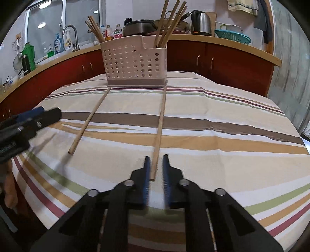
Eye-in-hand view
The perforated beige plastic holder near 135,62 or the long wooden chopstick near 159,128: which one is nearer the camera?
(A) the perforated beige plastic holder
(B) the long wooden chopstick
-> B
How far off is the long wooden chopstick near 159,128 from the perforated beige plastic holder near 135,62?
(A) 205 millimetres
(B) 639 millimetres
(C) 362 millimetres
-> A
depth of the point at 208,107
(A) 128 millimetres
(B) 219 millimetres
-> B
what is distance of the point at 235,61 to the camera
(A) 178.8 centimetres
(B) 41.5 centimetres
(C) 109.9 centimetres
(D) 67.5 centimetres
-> B
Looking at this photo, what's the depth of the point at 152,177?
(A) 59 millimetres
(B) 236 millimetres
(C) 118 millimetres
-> C
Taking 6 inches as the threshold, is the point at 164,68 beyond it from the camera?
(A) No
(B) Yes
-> B
